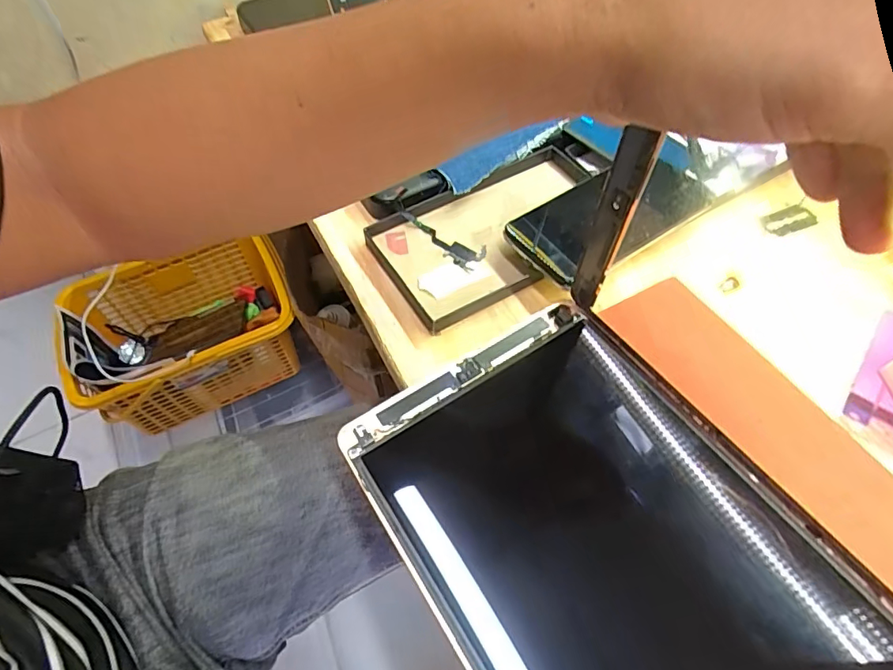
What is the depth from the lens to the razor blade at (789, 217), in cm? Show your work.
Edge pixels: (764, 230), (813, 212)
Real size parallel to the image plane ≈ 3.7 cm
Size in pixels = √((813 − 764)² + (230 − 212)²) = 52 px
Focal length ≈ 500 px
Distance = focal length × real size / size in pixels = 500 × 3.7 / 52 = 35.6 cm
